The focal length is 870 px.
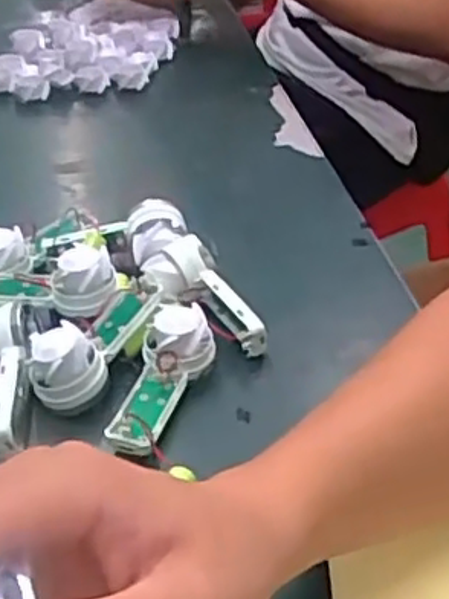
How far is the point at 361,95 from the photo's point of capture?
3.348ft

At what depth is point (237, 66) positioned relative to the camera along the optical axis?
84.3 cm

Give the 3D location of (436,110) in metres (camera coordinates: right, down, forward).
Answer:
(0.254, -0.227, 1.043)

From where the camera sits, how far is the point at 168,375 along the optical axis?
468mm

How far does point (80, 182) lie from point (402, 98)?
515 mm

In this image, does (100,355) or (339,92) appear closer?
(100,355)

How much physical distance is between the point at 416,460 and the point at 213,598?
139mm

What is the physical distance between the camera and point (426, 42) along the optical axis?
0.84 metres

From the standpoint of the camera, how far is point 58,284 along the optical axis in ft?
1.62

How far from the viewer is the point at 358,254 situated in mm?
579

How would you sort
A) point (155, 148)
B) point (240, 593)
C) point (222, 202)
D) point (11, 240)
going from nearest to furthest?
point (240, 593) → point (11, 240) → point (222, 202) → point (155, 148)

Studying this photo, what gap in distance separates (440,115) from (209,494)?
869mm

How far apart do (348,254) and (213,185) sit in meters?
0.13

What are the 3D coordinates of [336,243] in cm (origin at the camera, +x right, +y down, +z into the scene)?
(7.6, -3.8, 59.0)

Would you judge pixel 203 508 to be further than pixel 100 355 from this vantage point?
No

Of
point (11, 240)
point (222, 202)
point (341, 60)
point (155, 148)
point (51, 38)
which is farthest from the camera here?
point (341, 60)

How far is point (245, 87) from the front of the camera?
0.78 metres

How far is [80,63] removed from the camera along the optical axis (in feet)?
2.54

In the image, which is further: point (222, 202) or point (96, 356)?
point (222, 202)

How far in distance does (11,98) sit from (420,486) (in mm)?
547

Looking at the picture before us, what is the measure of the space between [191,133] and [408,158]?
1.365 feet

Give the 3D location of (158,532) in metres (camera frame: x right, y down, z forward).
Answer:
(-0.019, 0.068, 0.253)

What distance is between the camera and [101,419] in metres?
0.46
